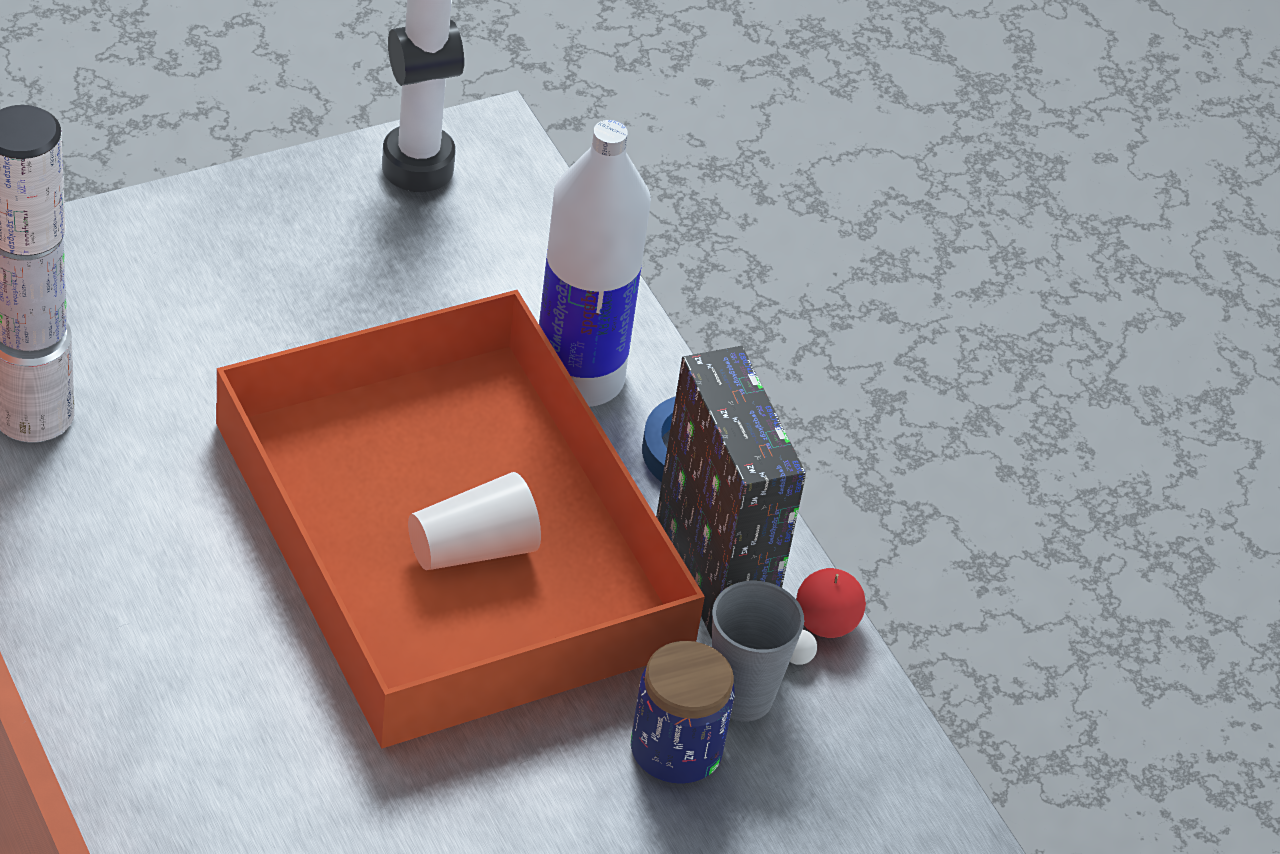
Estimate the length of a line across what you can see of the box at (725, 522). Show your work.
Real span ≈ 24.9 cm
Endpoints: (708, 632), (751, 366)
Apparent span = sqrt((751 - 708)^2 + (632 - 366)^2) = 269 px
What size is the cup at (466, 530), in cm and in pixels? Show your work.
Real span ≈ 11.3 cm
Endpoints: (413, 548), (535, 508)
Apparent span = sqrt((535 - 413)^2 + (548 - 508)^2) = 128 px
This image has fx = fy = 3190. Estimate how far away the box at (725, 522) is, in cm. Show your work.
Distance from the camera = focal length * real span / apparent span = 3190 * 24.9 / 269 = 295.3 cm
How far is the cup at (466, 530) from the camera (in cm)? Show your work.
Distance from the camera = focal length * real span / apparent span = 3190 * 11.3 / 128 = 281.6 cm
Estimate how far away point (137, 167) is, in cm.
416.0
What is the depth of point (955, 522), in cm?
388.5
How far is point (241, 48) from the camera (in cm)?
433.8
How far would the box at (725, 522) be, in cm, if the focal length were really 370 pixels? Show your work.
Distance from the camera = focal length * real span / apparent span = 370 * 24.9 / 269 = 34.2 cm
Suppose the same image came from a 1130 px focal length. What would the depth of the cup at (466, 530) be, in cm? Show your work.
Distance from the camera = focal length * real span / apparent span = 1130 * 11.3 / 128 = 99.8 cm
